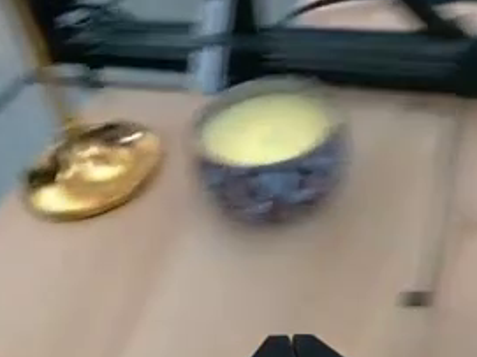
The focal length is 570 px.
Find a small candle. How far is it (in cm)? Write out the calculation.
Location: (268, 131)
Edge pixels: (205, 144), (326, 114)
Apparent size = √((326 − 205)² + (144 − 114)²) = 125 px
Real size ≈ 4.9 cm
Distance = focal length × real size ÷ apparent size = 570 × 4.9 ÷ 125 = 22.3 cm
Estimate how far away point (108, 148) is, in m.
0.27
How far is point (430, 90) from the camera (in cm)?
51.6
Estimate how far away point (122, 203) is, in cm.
25.9
